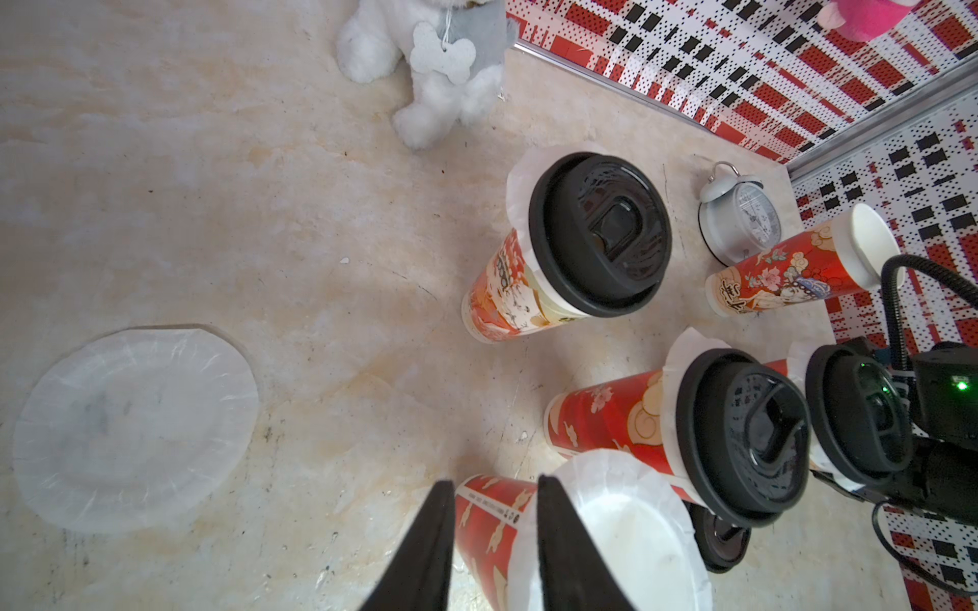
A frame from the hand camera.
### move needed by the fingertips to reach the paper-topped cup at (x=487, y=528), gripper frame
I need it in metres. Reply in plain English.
Head 0.004 m left, 0.109 m down and 0.058 m forward.

